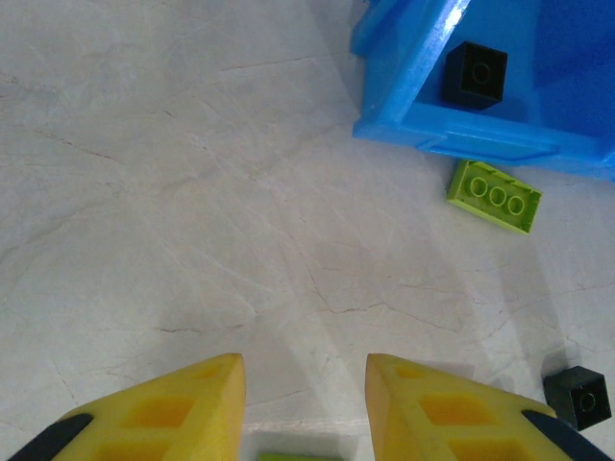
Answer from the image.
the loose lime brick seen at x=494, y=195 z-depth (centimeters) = 25.7
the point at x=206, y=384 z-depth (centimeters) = 7.3
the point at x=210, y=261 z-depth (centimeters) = 21.9
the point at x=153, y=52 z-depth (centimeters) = 21.1
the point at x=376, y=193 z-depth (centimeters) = 24.3
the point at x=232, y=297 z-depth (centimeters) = 22.2
